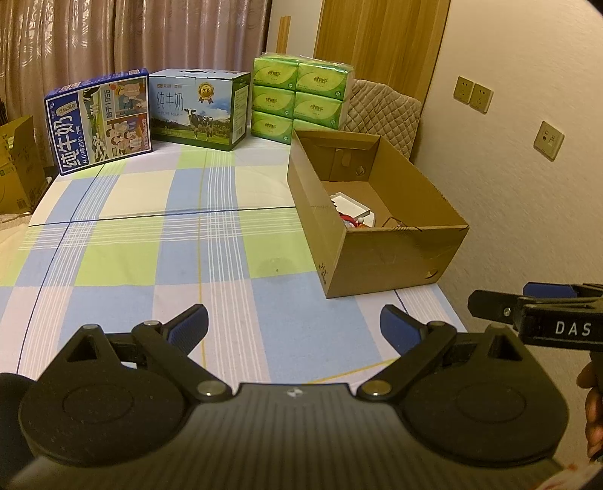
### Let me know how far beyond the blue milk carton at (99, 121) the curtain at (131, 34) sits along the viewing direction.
About 492 mm

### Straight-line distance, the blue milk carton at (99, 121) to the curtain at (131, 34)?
About 1028 mm

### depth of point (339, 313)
About 388 mm

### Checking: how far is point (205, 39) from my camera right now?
About 1212 mm

